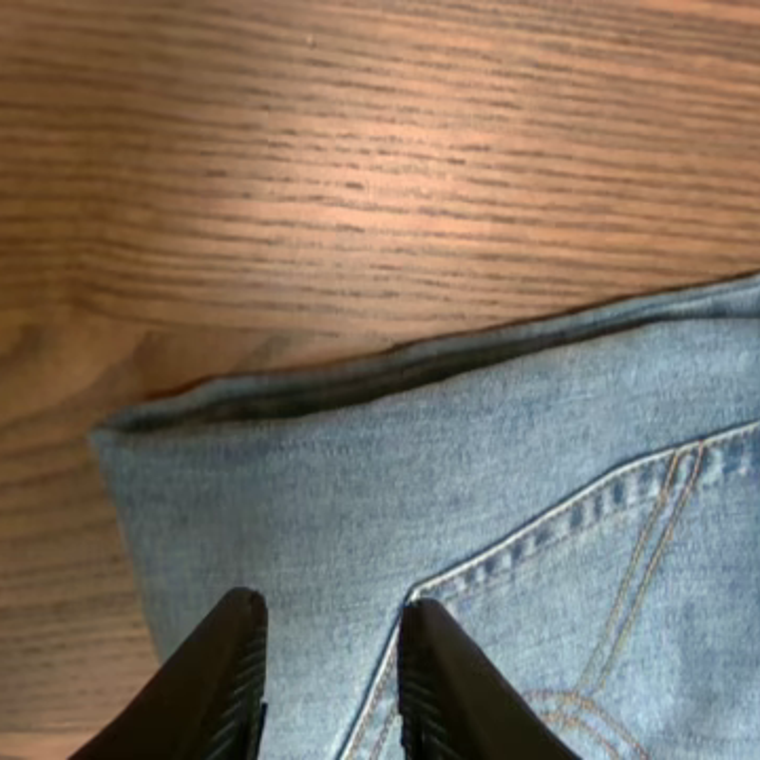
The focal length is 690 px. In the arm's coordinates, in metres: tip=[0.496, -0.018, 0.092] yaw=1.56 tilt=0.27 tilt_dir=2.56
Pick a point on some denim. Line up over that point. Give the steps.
Denim: pixel (680, 478)
Where the gripper would land: (282, 427)
Offset right in the image ~ 0.123 m
Offset up in the image ~ -0.021 m
Image right, in the arm's axes = (cos(yaw), sin(yaw)) = (cos(1.56), sin(1.56)) = (0.011, 1.000)
Image up, in the arm's axes = (-sin(yaw), cos(yaw)) = (-1.000, 0.011)
Move = offset right * image right + offset up * image up = 0.123 * (0.011, 1.000) + (-0.021) * (-1.000, 0.011) = (0.022, 0.123) m
New position = tip + move = (0.496, -0.018) + (0.022, 0.123) = (0.518, 0.105) m
Length of the move = sqrt(0.022**2 + 0.123**2) = 0.125 m
Lined up before the move (within 0.02 m)? 0.125 >= 0.02, so no
